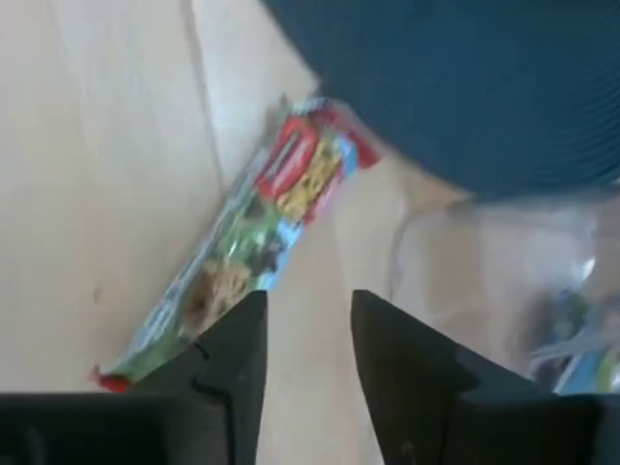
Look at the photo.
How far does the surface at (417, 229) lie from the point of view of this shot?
about 19.6 centimetres

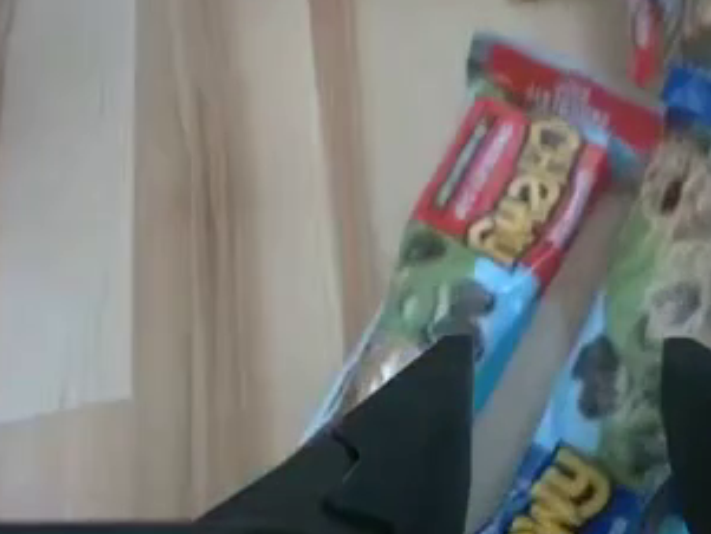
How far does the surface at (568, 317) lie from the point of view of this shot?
about 14.8 centimetres

